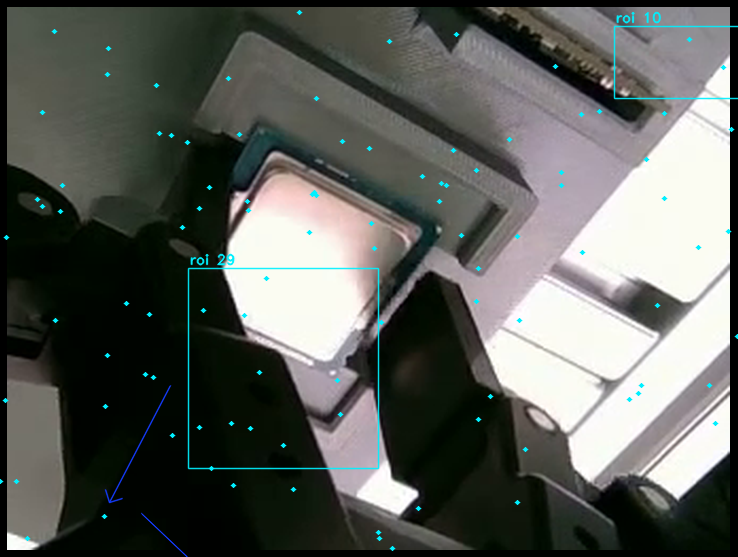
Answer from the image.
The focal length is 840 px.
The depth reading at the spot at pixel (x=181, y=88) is 14.3 cm.
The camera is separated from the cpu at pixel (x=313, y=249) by 14.6 cm.
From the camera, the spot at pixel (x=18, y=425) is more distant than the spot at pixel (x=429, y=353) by 3.1 cm.
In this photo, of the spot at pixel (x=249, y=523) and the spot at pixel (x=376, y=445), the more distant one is the spot at pixel (x=376, y=445).
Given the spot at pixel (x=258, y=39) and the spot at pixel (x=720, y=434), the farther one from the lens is the spot at pixel (x=720, y=434).
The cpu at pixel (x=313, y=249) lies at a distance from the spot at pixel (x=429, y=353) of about 2.7 cm.
